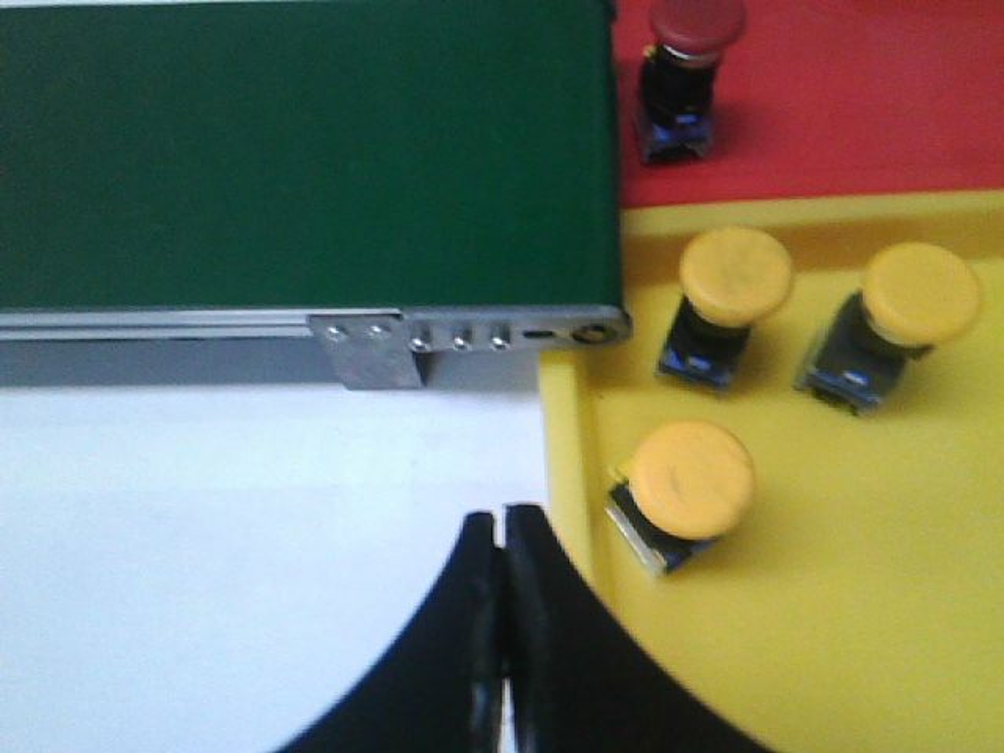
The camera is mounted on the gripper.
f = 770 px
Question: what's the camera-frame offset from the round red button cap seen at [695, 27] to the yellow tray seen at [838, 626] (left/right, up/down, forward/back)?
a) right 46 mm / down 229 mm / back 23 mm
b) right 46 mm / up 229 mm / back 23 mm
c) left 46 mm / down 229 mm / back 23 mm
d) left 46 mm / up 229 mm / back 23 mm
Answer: a

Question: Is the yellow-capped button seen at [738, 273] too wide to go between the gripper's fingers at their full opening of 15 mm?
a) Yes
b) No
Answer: a

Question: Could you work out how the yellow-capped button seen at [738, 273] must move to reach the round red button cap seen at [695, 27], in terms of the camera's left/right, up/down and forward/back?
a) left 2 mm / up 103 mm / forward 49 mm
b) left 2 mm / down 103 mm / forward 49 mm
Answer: a

